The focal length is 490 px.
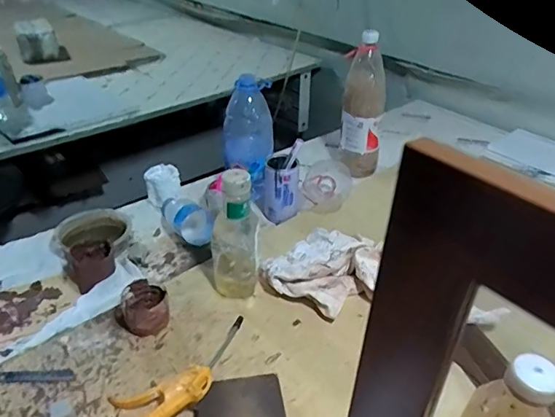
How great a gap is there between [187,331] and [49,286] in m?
0.25

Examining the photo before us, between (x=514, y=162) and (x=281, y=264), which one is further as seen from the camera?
(x=514, y=162)

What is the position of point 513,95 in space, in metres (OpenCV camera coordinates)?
(0.649, -0.312, 1.352)

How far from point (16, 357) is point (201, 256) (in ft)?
1.02

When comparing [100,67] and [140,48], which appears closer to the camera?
[100,67]

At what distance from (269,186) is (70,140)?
61.5 centimetres

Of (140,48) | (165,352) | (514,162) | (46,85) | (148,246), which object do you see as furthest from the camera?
(140,48)

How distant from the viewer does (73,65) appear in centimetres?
151.0

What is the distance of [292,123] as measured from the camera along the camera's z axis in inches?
72.46

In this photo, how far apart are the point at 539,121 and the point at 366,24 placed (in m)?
0.59

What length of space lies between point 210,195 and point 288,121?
923 mm

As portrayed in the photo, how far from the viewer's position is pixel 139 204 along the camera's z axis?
3.293 feet

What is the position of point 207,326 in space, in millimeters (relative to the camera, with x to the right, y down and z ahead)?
(-102, 171, 715)

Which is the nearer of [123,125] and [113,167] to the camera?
[123,125]

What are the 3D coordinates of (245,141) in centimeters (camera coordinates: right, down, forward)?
(-6.4, -13.3, 96.6)

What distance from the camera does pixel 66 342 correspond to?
682 mm

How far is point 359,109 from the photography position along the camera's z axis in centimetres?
103.4

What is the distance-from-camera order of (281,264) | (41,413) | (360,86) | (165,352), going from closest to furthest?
(41,413) < (165,352) < (281,264) < (360,86)

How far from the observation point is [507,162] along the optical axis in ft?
3.83

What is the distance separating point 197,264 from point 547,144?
0.94m

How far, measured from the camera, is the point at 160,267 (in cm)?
84.6

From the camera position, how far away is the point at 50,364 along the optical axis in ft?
2.15

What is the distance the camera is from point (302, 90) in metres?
1.78
